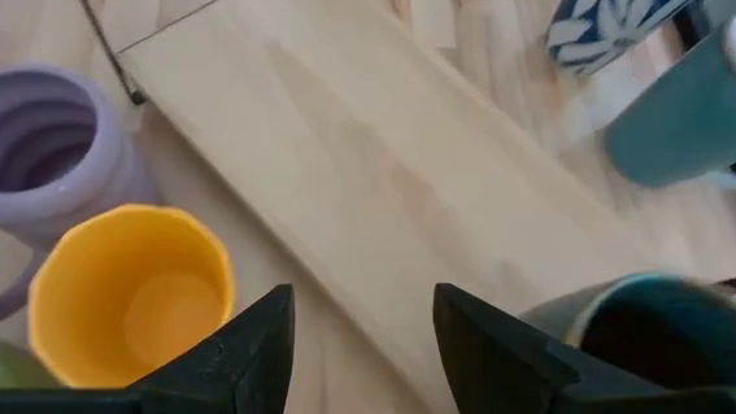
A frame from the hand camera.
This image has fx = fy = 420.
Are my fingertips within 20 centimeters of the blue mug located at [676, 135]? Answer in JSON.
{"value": false}
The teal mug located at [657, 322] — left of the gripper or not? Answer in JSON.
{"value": false}
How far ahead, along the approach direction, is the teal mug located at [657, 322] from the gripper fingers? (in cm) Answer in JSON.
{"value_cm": 6.2}
